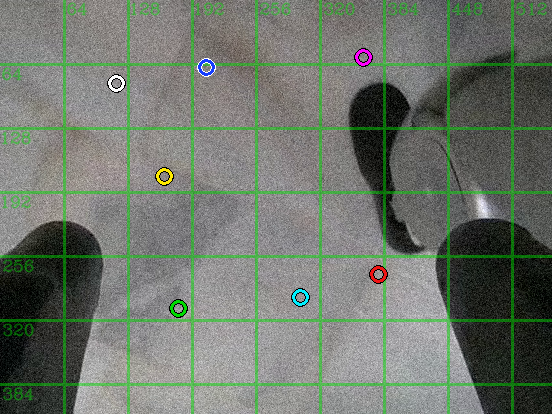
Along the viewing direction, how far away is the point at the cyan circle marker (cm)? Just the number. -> 60.6
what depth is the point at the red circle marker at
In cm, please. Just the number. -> 59.9
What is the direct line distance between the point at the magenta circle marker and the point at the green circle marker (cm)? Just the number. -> 35.3
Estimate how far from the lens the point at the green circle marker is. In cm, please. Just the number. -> 61.4
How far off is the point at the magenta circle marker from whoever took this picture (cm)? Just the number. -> 56.3
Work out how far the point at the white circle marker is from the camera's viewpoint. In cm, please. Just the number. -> 57.9
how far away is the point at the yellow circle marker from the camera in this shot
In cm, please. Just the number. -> 59.3
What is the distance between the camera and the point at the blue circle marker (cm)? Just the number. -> 57.3
